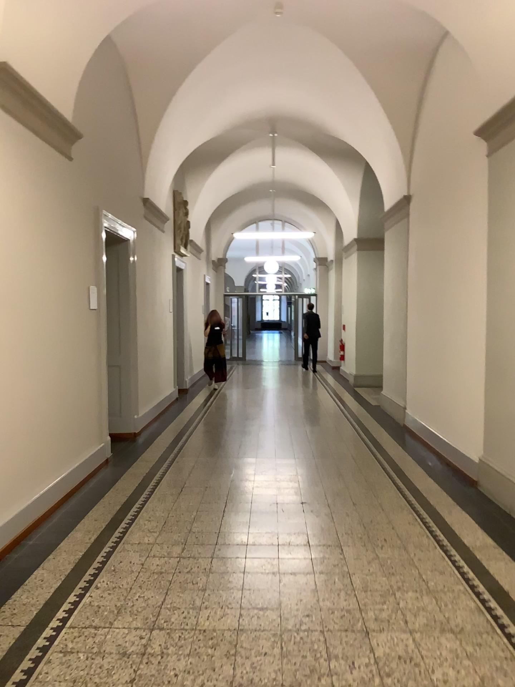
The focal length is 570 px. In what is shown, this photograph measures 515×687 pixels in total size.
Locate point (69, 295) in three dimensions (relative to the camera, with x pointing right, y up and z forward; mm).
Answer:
(-1578, 387, 4793)

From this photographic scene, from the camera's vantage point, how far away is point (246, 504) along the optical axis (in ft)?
14.5

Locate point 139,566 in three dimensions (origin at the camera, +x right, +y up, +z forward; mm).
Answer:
(-694, -1308, 3340)

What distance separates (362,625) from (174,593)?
0.98m

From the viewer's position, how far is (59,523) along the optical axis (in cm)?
396

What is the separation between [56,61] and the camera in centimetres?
443

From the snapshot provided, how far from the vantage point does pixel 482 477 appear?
4773 mm

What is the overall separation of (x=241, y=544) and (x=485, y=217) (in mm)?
3166

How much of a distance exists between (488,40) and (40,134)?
11.6 feet

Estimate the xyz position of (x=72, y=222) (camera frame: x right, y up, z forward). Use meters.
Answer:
(-1.58, 1.01, 4.88)

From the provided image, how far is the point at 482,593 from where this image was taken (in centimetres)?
303

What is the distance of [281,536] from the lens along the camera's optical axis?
3789 millimetres

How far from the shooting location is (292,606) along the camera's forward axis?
2.89 metres

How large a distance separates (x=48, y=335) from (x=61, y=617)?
84.1 inches

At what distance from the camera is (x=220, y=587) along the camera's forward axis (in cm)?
309

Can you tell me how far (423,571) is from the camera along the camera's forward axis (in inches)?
129
